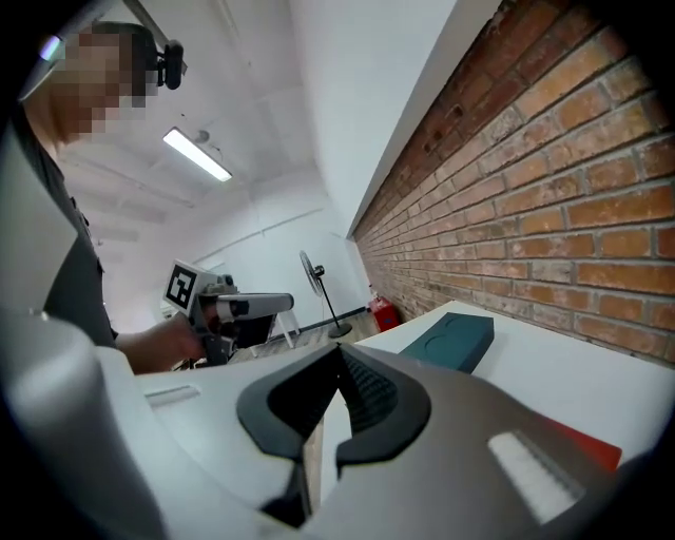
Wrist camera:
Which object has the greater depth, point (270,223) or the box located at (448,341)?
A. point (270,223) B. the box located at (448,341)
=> A
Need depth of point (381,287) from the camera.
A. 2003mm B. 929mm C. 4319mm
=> A
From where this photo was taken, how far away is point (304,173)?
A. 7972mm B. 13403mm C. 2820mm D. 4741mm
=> C
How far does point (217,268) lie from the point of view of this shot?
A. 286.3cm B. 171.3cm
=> A
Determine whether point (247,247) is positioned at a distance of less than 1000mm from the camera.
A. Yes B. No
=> B
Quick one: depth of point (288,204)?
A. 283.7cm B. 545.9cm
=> A
